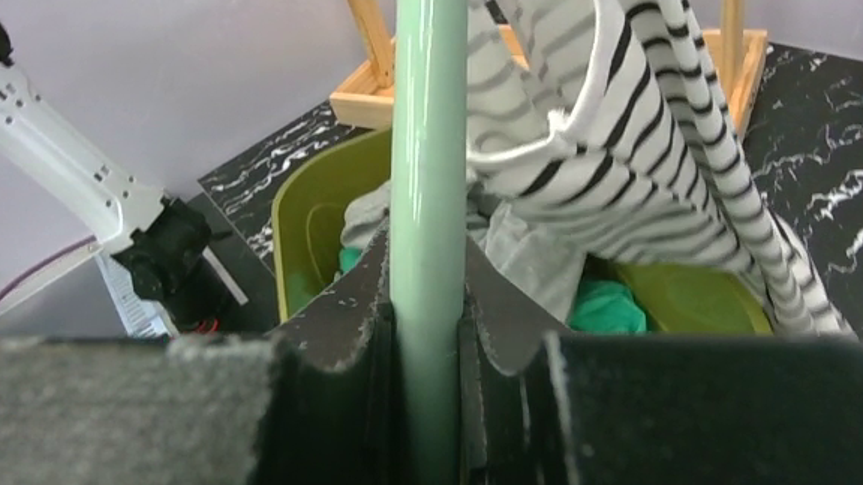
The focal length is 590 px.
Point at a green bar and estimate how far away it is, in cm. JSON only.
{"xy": [429, 172], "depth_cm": 8.4}
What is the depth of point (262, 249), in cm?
74.7
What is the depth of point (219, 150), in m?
0.94
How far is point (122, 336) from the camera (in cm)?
69.0
